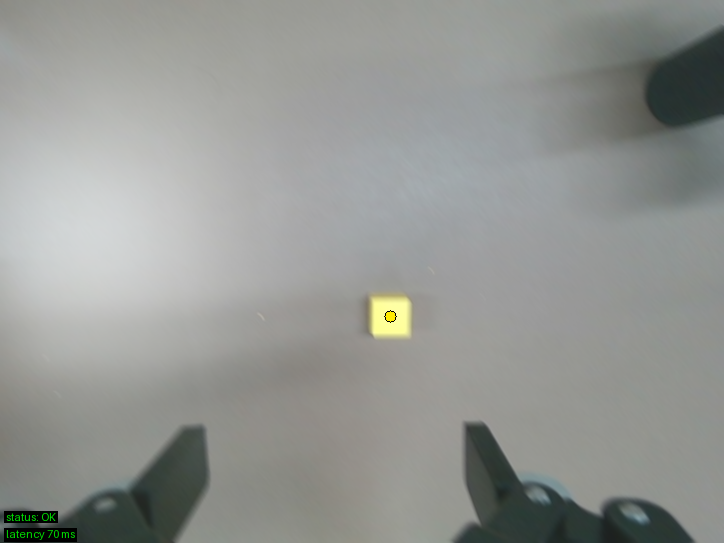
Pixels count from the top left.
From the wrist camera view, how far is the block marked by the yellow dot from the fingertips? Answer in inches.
~16.3 inches

